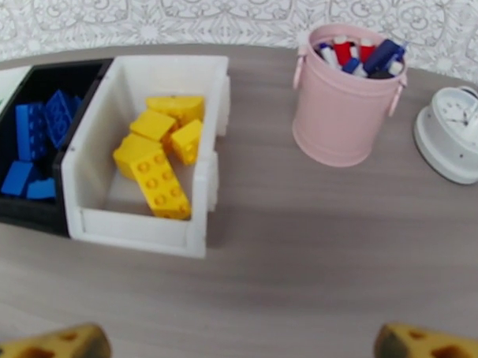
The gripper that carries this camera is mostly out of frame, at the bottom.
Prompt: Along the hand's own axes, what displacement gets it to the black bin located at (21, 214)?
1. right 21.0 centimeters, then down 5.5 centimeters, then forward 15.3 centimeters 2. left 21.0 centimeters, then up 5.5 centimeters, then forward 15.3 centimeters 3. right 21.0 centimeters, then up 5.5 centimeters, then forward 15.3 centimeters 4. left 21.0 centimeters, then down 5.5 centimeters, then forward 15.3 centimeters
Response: 4.

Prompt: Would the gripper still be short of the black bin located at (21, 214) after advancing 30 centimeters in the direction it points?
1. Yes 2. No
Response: 2.

